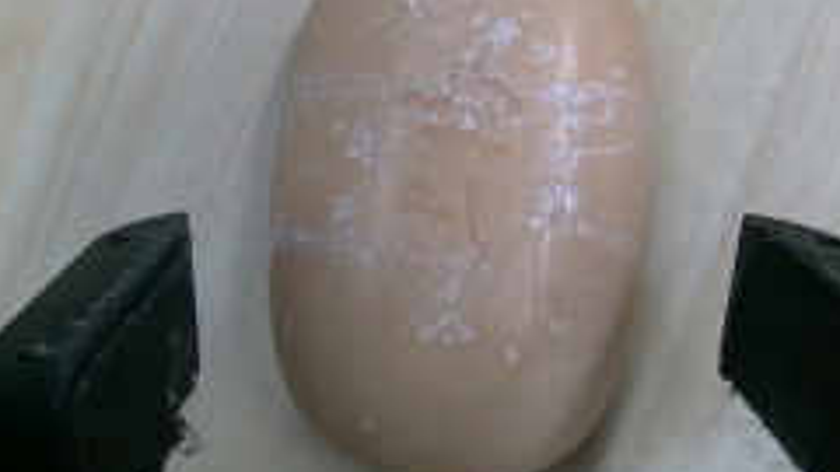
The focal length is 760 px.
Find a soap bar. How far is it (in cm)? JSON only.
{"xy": [456, 187], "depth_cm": 11.0}
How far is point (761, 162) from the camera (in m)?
0.132
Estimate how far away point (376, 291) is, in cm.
10.9
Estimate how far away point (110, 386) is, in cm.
7.2
